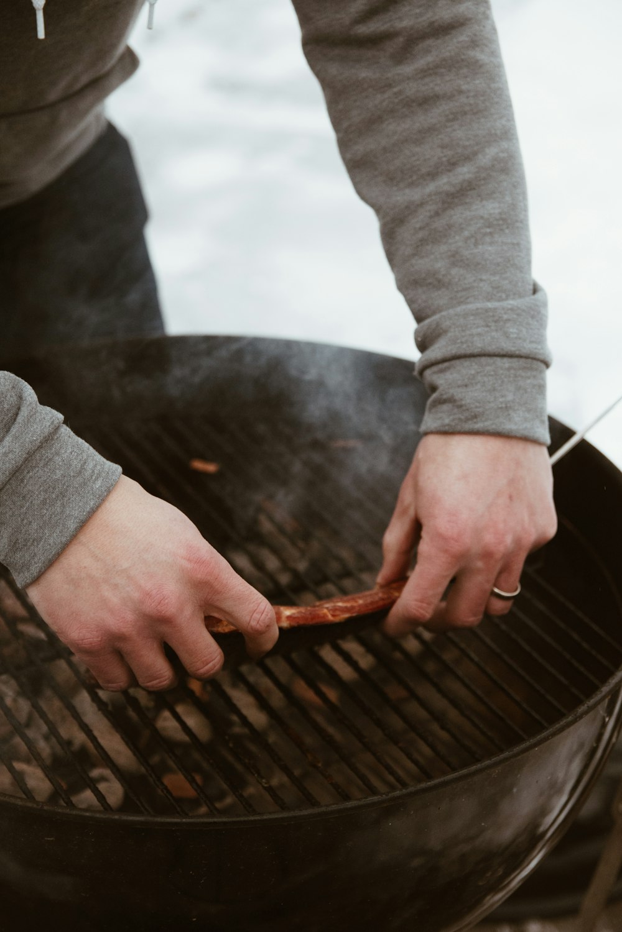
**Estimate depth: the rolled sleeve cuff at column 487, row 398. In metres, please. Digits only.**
0.908

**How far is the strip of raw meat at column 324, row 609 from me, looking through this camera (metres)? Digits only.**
0.938

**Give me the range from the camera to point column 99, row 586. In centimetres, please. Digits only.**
81.0

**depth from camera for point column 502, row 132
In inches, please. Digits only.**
38.1

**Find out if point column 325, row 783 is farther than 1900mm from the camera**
no

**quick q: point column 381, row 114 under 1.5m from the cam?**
yes

